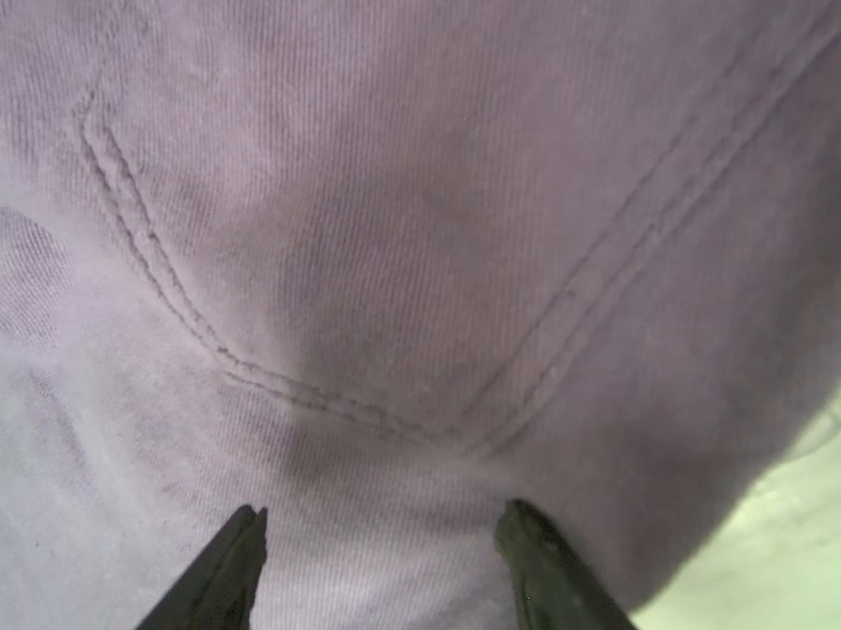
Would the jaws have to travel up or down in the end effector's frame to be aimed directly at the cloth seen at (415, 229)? Up.
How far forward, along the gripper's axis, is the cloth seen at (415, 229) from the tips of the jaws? Roughly 3.3 cm.
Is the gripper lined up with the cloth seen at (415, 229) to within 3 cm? No.
